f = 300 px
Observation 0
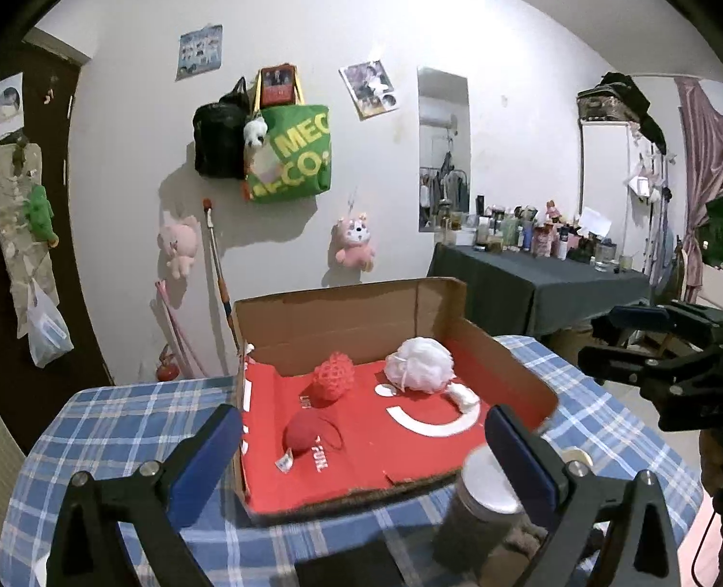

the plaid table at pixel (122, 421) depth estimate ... 31.2 cm
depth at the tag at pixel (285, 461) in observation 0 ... 27.5 cm
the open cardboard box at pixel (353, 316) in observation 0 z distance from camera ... 45.4 cm
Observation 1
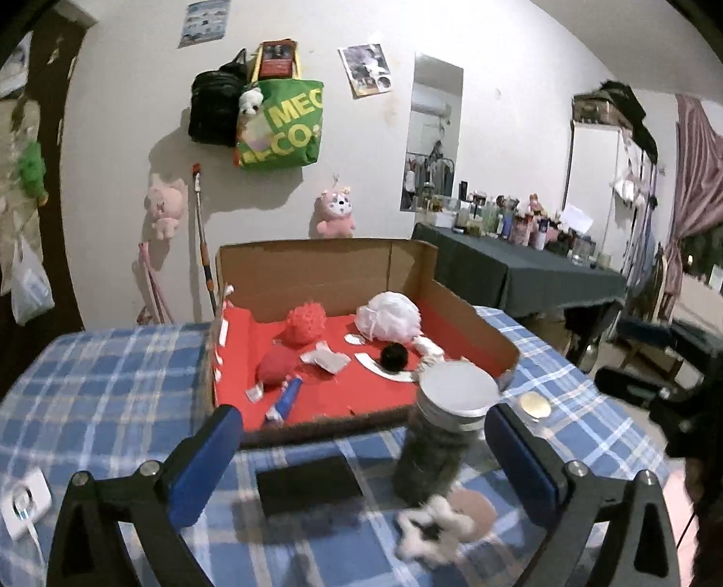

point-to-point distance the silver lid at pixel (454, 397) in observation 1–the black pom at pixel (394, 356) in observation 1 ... 20.3 cm
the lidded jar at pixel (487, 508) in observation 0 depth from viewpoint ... 12.2 cm
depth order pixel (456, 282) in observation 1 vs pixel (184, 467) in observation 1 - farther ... pixel (456, 282) in observation 1
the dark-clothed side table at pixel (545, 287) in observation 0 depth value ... 83.2 cm
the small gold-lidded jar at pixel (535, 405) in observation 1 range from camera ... 23.0 cm
